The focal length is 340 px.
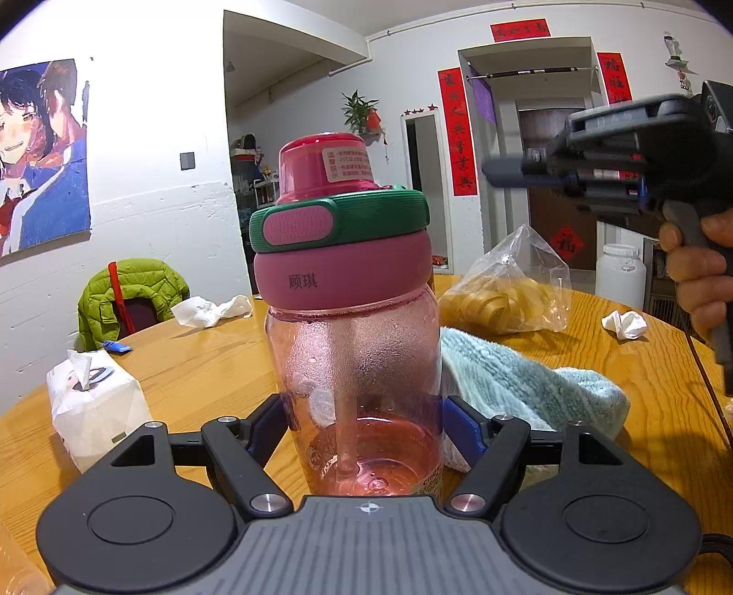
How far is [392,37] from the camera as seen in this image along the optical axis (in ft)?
10.06

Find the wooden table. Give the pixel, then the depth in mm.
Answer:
(206, 366), 494 mm

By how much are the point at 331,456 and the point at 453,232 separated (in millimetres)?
3632

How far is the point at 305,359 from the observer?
0.368 ft

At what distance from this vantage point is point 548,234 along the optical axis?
4.20 m

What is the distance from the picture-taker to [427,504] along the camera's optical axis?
0.06m

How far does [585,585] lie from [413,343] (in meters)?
0.09

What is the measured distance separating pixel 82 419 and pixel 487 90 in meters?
4.96

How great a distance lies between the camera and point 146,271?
1.47m

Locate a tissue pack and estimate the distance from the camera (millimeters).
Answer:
(92, 403), 232 millimeters

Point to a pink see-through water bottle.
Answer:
(352, 347)

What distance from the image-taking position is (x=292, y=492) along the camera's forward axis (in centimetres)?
23.5

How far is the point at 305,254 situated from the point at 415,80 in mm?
4197

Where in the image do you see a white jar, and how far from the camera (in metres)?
(620, 270), 2.030 metres

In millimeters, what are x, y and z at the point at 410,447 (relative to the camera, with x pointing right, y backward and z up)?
(14, -124, -45)

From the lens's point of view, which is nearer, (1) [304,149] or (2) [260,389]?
(1) [304,149]

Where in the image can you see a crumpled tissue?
[625, 322]

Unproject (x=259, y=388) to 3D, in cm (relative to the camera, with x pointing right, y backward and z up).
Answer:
(-14.2, -41.3, -7.5)

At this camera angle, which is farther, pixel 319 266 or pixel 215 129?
pixel 215 129

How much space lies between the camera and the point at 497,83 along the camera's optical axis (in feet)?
11.65

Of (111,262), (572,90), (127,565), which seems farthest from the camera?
(572,90)

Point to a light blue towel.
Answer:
(517, 380)

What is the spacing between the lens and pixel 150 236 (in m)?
1.64
